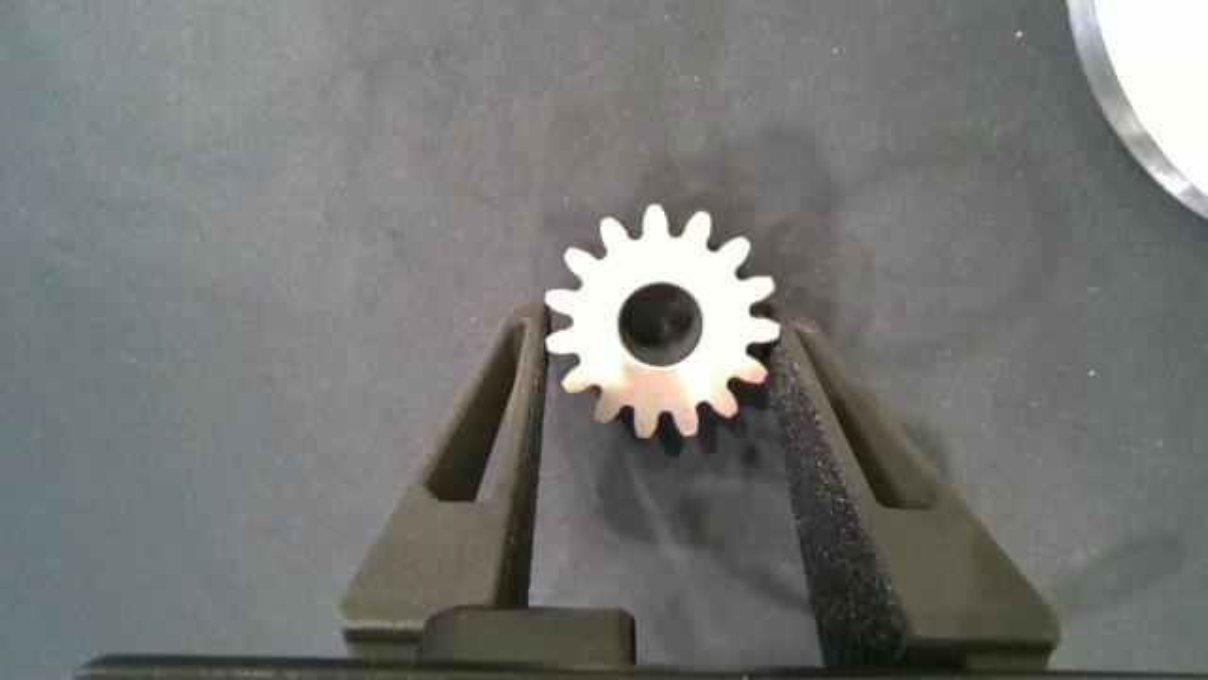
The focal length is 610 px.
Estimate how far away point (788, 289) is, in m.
0.130
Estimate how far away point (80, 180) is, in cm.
14.1
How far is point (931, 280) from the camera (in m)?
0.127
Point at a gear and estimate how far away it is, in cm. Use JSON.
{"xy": [661, 333], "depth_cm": 13.0}
